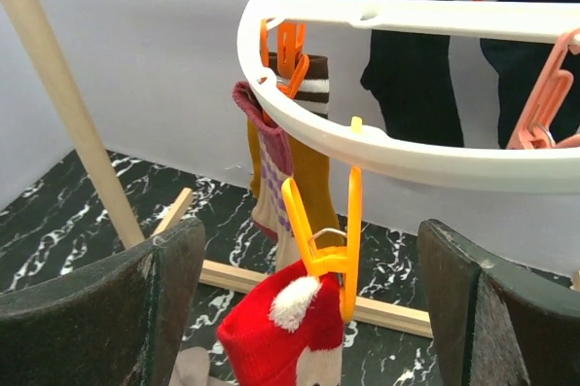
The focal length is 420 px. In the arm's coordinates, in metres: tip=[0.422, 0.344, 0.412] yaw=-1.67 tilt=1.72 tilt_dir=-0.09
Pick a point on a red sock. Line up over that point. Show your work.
Red sock: at (282, 328)
Spot straight below the gripper: (309, 257)
Gap right in the image ≈ -0.008 m
Gap up in the image ≈ -0.026 m
Image right, in the arm's axes = (cos(yaw), sin(yaw)) = (cos(-1.67), sin(-1.67)) = (-0.099, -0.995)
Image up, in the arm's axes = (-sin(yaw), cos(yaw)) = (0.995, -0.099)
Move = gap right × image right + gap up × image up = -0.008 × (-0.099, -0.995) + (-0.026) × (0.995, -0.099) = (-0.025, 0.011) m
Goal = tip + move = (0.422, 0.344) + (-0.025, 0.011) = (0.397, 0.355) m
Distance to move = √((-0.025)² + 0.011²) = 0.027 m
Lined up before the move (within 0.02 m)? 0.027 ≥ 0.02, so no
